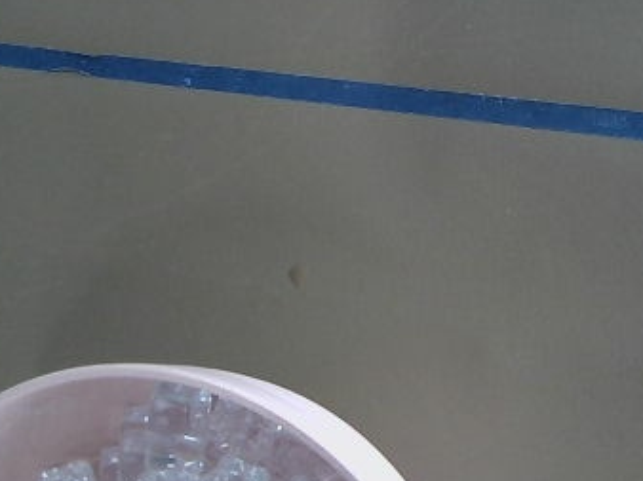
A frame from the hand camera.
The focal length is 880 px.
Is the distance from the camera to pixel x=626, y=270 smaller than the distance from the camera to pixel x=78, y=206? Answer yes or no.
Answer: Yes.
Where along the depth axis is pixel x=124, y=172, counting from the camera, in centimetres? Just the number.
Answer: 37
depth from camera for pixel x=134, y=476
(in centimetres) Just the number.
Answer: 33
What's the z-distance of pixel x=103, y=71 from the camera, in centimetres? Just the number.
Answer: 37
Range to pixel x=446, y=244, in centimetres? Just the number.
Answer: 33
Please report the distance between the lens and pixel x=406, y=192. (in centimetres) Just the number.
Answer: 33
